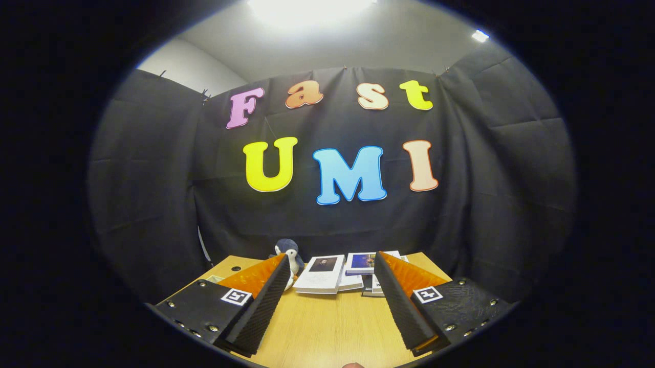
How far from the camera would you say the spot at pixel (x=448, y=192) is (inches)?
30.7 in
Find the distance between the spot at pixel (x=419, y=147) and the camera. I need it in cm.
80.7 cm
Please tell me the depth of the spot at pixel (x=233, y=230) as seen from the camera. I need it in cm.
88.2 cm
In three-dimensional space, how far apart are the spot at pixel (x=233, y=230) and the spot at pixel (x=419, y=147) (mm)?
1220 mm
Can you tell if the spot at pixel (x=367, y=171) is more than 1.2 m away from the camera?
no
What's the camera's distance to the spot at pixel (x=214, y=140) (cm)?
88.1 cm
